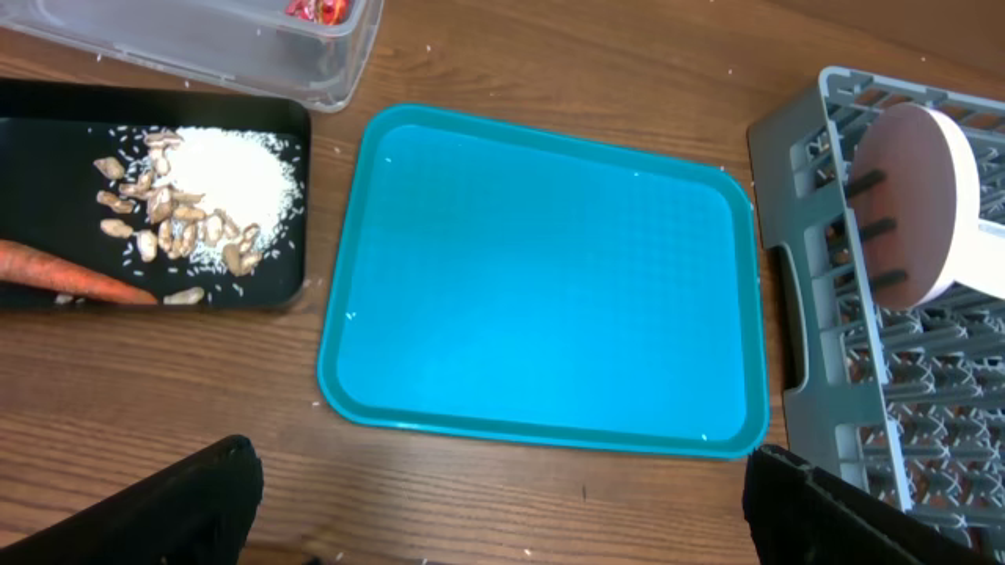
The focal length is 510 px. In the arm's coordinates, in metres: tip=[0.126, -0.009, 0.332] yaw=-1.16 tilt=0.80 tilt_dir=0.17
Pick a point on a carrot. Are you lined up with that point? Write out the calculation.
Carrot: pixel (36, 269)
Spot straight below the gripper: (399, 454)
Gap right in the image ≈ -0.272 m
Gap up in the image ≈ 0.126 m
Image right, in the arm's axes = (cos(yaw), sin(yaw)) = (cos(-1.16), sin(-1.16)) = (0.399, -0.917)
Image up, in the arm's axes = (-sin(yaw), cos(yaw)) = (0.917, 0.399)
Move = gap right × image right + gap up × image up = -0.272 × (0.399, -0.917) + 0.126 × (0.917, 0.399) = (0.007, 0.300) m
Target = tip + move = (0.126, -0.009) + (0.007, 0.300) = (0.133, 0.291) m
Distance to move = √(0.007² + 0.300²) = 0.300 m
Lined up (within 0.02 m)? 0.300 ≥ 0.02, so no
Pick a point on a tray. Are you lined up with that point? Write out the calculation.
Tray: pixel (545, 303)
Spot straight below the gripper: (399, 454)
Gap right in the image ≈ 0.124 m
Gap up in the image ≈ 0.136 m
Image right, in the arm's axes = (cos(yaw), sin(yaw)) = (cos(-1.16), sin(-1.16)) = (0.399, -0.917)
Image up, in the arm's axes = (-sin(yaw), cos(yaw)) = (0.917, 0.399)
Move = gap right × image right + gap up × image up = 0.124 × (0.399, -0.917) + 0.136 × (0.917, 0.399) = (0.174, -0.059) m
Target = tip + move = (0.126, -0.009) + (0.174, -0.059) = (0.300, -0.068) m
Distance to move = √(0.174² + (-0.059)²) = 0.184 m
Lined up (within 0.02 m)? 0.184 ≥ 0.02, so no
